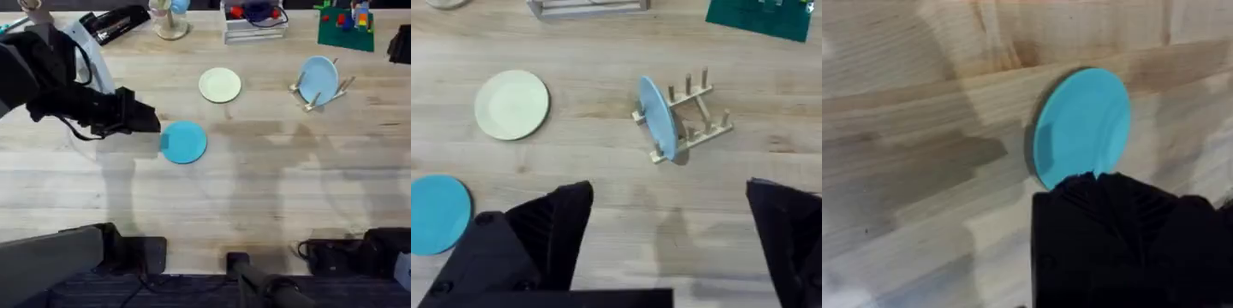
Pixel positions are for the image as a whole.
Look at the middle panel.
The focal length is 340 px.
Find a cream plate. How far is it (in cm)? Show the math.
Location: (513, 105)
Edges: (474, 105), (549, 105)
Size in the image = 549 - 474 = 75 px
Actual size: about 12.0 cm
Depth = focal length * actual size / size in the image = 340 * 12.0 / 75 = 54.4 cm
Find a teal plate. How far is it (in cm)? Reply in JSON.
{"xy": [430, 215], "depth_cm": 49.0}
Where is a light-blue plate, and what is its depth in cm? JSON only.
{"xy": [656, 118], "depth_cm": 45.8}
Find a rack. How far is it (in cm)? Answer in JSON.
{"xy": [685, 120], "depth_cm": 51.1}
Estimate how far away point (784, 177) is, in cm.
48.6
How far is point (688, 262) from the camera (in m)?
0.47
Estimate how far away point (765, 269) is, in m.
0.46
